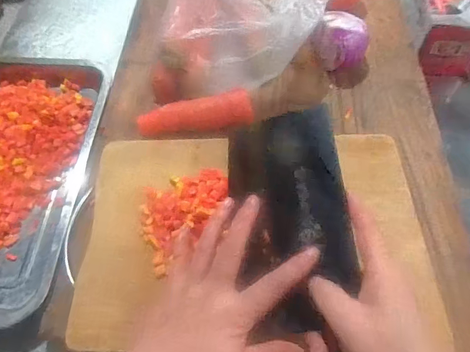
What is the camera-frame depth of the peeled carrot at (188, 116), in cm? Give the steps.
Edges: (137, 129), (253, 106)
Real span across the view ~ 13.3 cm
Apparent span = sqrt((253 - 137)**2 + (129 - 106)**2) = 118 px
Focal length ~ 380 px
Depth = focal length * real span / apparent span = 380 * 13.3 / 118 = 42.8 cm
